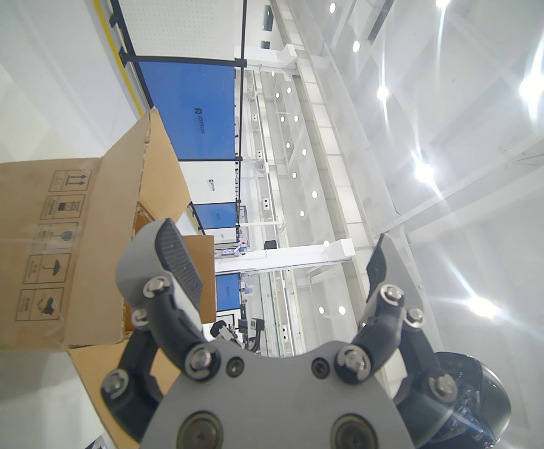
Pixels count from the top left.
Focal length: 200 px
Need depth of the box at [63, 239] from the camera.
Answer:
0.22 metres
What's the range from the camera to the surface at [426, 14]?
Answer:
3.48 metres
Give the range difference of the surface at [279, 228] relative to the surface at [443, 269].
Answer:
4.26 metres
